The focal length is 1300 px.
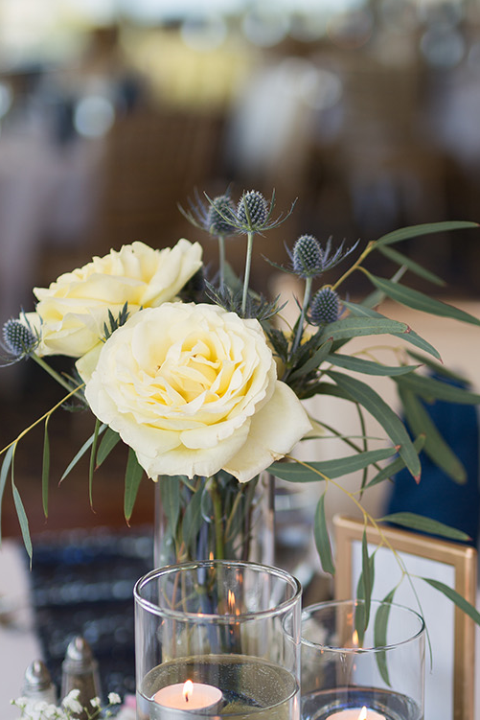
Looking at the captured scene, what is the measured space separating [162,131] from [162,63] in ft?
9.40

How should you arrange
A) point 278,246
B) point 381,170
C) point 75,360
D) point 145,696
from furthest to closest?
point 381,170, point 278,246, point 75,360, point 145,696

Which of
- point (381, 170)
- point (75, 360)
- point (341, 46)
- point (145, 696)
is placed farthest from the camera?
point (341, 46)

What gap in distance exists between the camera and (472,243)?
6.54 meters

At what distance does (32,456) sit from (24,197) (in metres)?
0.83

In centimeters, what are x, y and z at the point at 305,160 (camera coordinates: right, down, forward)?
(30, -90, 595)

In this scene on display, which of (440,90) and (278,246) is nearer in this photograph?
(278,246)

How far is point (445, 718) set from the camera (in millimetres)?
960

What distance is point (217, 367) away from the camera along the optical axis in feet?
2.40

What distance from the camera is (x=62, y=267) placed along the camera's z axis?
13.4 ft

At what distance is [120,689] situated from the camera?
3.73ft

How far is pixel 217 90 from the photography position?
639 centimetres

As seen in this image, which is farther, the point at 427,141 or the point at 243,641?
the point at 427,141

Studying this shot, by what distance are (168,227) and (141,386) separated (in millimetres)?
3478

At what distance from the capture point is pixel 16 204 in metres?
3.94

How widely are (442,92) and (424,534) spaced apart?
5.63 metres

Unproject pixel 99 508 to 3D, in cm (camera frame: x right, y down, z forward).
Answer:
(-37, 39, 342)

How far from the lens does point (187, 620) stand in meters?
0.75

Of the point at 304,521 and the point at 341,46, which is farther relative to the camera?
the point at 341,46

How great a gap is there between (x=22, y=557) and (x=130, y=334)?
0.78 m

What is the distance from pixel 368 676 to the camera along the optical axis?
0.83 metres

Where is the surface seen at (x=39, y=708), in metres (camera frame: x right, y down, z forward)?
(-0.13, 0.23, 0.85)

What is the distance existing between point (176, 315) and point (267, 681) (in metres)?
0.22
